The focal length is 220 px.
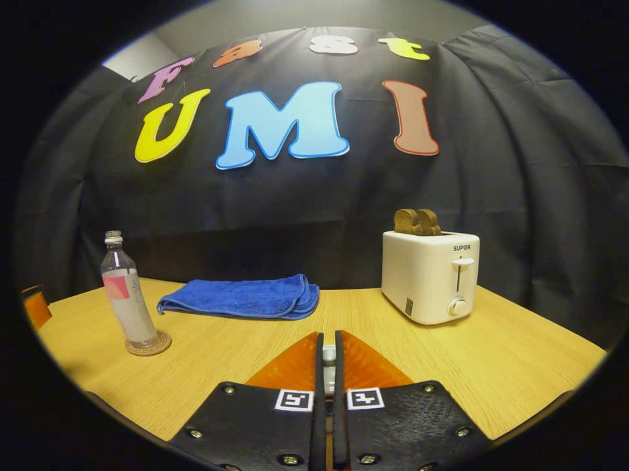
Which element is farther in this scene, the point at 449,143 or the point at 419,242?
the point at 449,143

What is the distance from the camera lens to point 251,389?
0.195ft

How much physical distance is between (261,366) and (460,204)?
2.036ft

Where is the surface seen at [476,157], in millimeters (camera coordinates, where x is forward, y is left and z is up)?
(456, -482, 276)

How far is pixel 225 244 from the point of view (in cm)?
51.1

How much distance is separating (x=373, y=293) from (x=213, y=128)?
2.185ft

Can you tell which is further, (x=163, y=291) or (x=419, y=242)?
(x=163, y=291)

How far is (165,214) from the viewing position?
51.1 centimetres

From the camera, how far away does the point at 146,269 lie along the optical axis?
0.553m

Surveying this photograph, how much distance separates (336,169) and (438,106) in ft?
1.512

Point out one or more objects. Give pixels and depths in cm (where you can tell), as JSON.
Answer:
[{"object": "small white teapot lid", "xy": [329, 359]}, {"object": "bottle", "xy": [123, 293]}, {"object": "blue towel", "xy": [239, 297], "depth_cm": 40.2}, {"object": "white toaster", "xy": [428, 276], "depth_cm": 26.8}, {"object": "wooden table", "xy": [498, 369]}]

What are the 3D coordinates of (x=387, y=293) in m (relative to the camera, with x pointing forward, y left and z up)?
(0.411, -0.152, -0.139)

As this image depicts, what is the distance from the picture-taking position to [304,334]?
30.1cm

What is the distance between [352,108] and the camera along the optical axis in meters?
0.479

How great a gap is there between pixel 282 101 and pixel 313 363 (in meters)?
0.650

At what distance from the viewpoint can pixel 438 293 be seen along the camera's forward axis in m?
0.260

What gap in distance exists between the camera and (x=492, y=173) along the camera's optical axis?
42.8cm

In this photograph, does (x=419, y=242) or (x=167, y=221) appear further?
(x=167, y=221)
